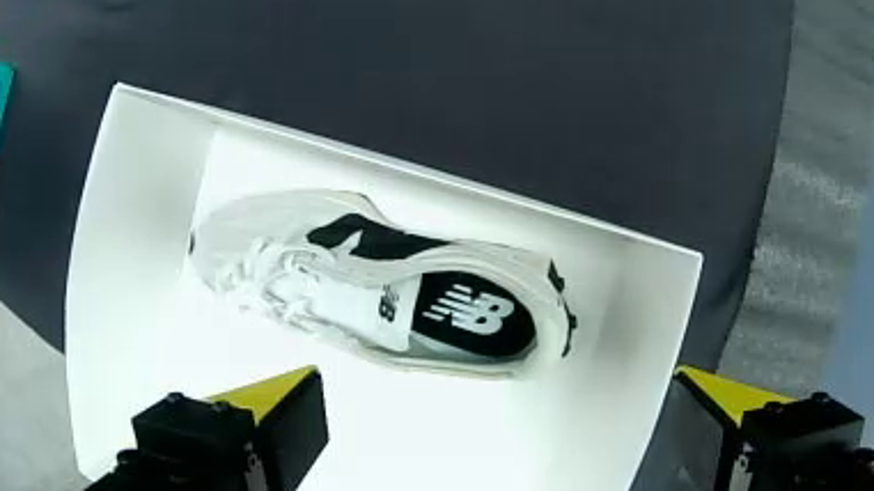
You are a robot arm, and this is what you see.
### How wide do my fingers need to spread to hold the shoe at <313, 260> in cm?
roughly 8.3 centimeters

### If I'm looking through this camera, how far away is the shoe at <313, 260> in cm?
roughly 29.0 centimeters

